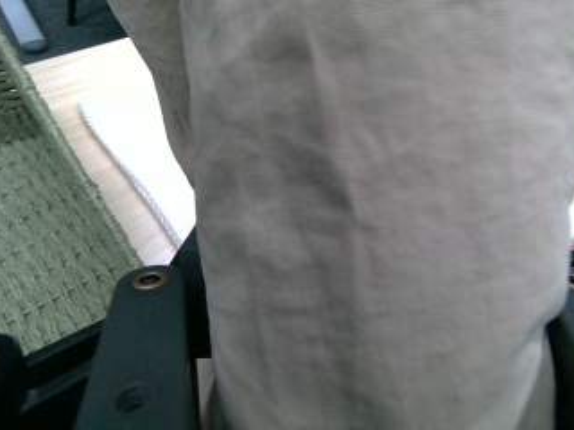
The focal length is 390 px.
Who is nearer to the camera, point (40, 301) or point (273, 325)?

Comparing point (40, 301) with point (273, 325), the nearer to the camera is point (273, 325).

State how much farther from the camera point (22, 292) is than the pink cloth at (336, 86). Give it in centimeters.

No pink cloth in view, so I can't say.

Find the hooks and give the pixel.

No hooks in view, so I can't say.

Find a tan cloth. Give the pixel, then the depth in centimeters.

(382, 206), 5.3 centimetres

